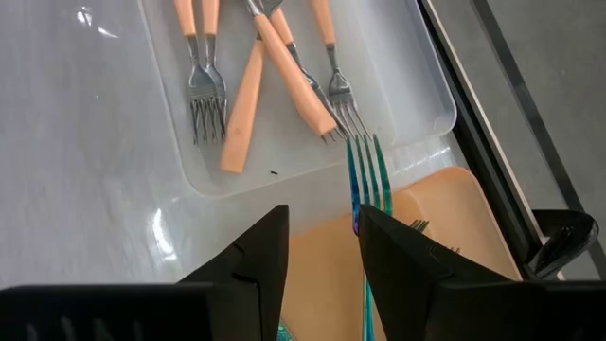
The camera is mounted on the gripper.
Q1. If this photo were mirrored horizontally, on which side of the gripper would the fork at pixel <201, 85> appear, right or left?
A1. right

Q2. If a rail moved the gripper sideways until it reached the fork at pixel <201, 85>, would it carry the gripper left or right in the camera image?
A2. left

